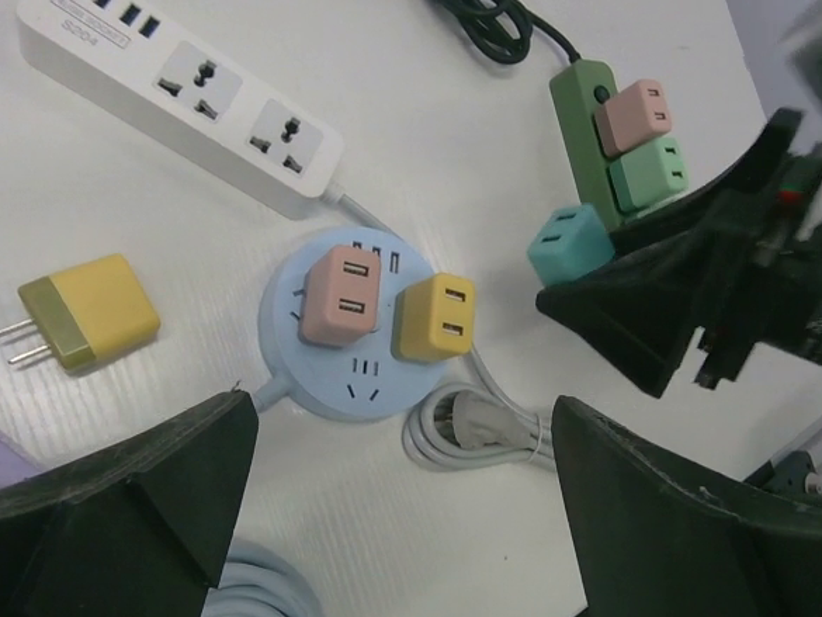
Operator: If this shot were printed on clear film and looked at from the back, would the white power strip appear on the right or left of the teal plug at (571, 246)?
Robot: Right
Operator: If the image were mirrored left to right before planning, on which side, left or right, would the white power strip appear?
Robot: Right
Operator: Suppose a half-photo thumbnail must include the teal plug. Which half, left or right, should it show?
Robot: Right
Operator: Suppose the round light-blue power hub slid a tiny bit left within the picture. Would its on-screen distance from the pink charger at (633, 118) grow?
Robot: Yes
Operator: In a mirrored copy of this image, which would be further right, the round light-blue power hub or the pink charger?
Robot: The round light-blue power hub
